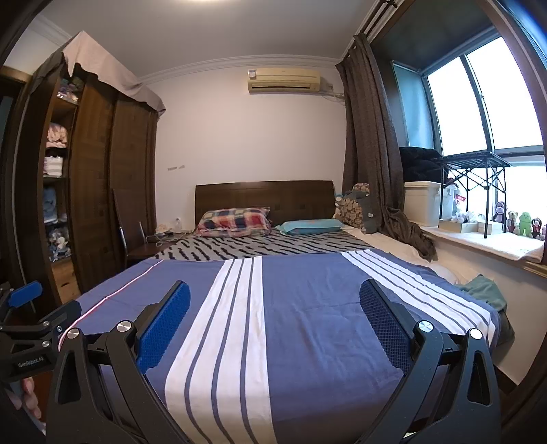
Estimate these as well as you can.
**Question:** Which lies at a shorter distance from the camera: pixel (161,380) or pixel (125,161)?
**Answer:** Pixel (161,380)

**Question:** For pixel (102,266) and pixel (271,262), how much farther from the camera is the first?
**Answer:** Around 0.25 m

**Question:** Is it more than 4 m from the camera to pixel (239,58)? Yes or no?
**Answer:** No

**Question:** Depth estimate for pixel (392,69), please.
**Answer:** Around 1.45 m

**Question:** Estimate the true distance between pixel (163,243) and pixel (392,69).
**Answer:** Around 2.86 m

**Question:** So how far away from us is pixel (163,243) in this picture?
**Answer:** Around 1.75 m

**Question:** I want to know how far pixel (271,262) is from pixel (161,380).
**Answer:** Around 0.79 m

